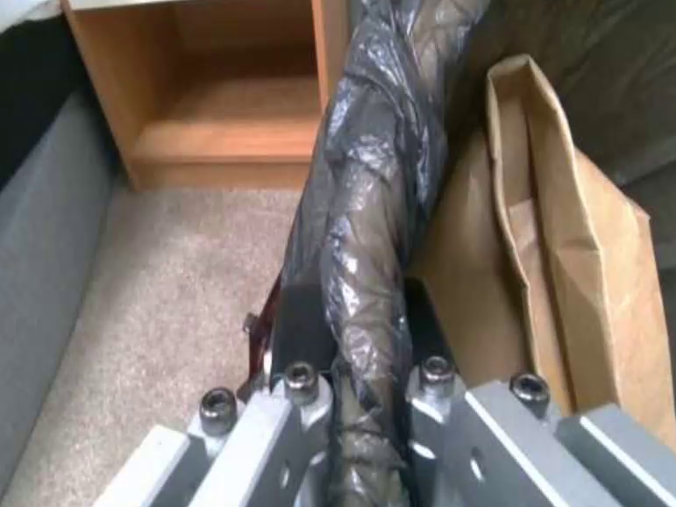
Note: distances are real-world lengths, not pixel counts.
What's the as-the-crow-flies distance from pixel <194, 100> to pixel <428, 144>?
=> 80.0 cm.
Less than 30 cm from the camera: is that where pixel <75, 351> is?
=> No.
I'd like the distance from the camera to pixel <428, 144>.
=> 12.9 cm.
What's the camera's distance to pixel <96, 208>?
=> 67.4 cm.
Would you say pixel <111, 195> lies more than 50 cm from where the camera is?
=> Yes.
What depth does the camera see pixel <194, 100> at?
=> 83.6 cm.
